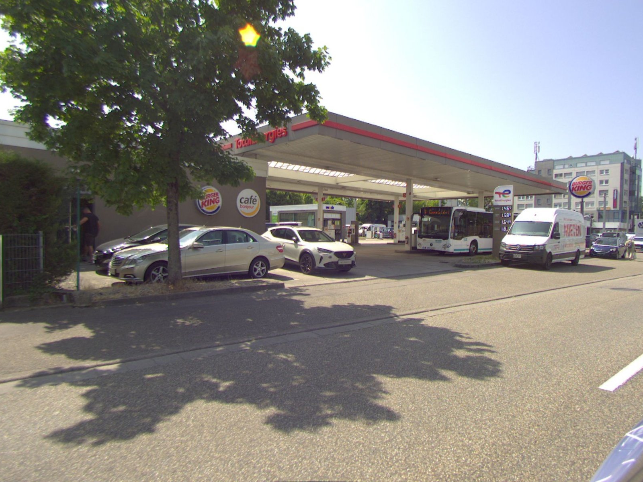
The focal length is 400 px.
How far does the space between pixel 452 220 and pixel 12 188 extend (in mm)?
21191

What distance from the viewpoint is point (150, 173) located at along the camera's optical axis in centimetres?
769

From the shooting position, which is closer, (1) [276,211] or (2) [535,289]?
(2) [535,289]

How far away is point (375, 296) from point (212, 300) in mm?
3674

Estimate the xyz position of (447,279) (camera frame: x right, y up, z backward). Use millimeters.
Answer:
(4000, -1181, -12766)

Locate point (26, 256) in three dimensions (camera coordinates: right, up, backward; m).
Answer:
(-5.34, -0.27, -7.17)

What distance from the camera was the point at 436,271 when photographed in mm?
14696

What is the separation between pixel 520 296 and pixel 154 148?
925 centimetres

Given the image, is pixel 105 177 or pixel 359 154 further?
pixel 359 154

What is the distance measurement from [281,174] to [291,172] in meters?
0.90

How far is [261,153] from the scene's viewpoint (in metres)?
19.7

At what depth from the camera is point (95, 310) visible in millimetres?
6787

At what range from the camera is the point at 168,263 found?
8758mm

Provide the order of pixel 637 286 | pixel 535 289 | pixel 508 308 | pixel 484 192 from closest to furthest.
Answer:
1. pixel 508 308
2. pixel 535 289
3. pixel 637 286
4. pixel 484 192

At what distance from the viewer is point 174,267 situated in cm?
864

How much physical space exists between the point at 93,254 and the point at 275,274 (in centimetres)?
543

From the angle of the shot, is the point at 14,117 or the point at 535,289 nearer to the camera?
the point at 14,117

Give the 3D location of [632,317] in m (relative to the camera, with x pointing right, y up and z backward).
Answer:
(5.84, -1.39, -7.54)

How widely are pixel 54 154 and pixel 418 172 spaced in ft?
70.3

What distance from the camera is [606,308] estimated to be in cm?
847

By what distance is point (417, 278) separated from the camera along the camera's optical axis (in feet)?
41.9

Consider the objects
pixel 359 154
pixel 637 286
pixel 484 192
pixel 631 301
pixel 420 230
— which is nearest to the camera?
pixel 631 301

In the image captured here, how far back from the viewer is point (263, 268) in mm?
11721
